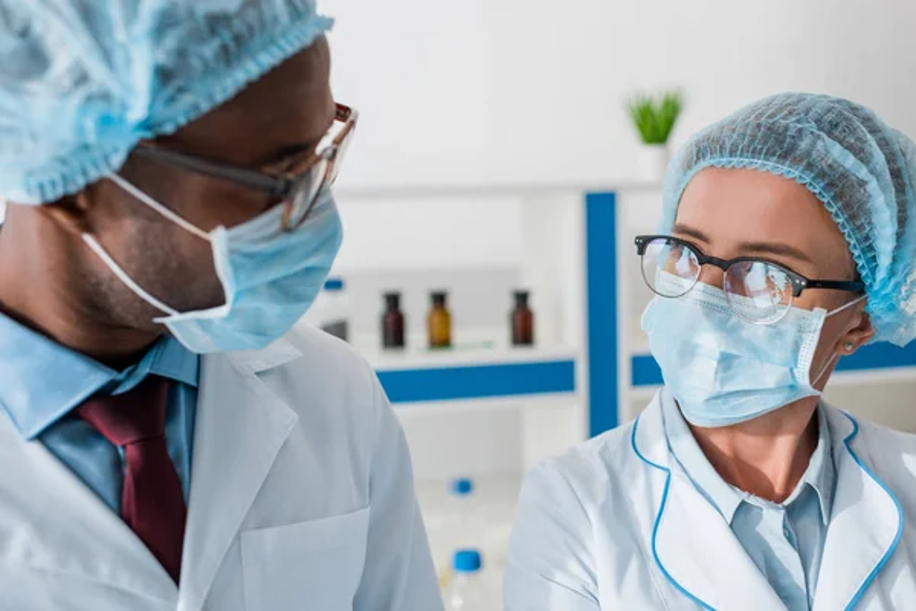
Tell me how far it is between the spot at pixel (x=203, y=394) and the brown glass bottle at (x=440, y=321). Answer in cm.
Around 105.9 cm
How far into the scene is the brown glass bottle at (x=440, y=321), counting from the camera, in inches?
Around 91.9 in
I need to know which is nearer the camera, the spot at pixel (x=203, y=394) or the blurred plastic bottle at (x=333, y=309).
The spot at pixel (x=203, y=394)
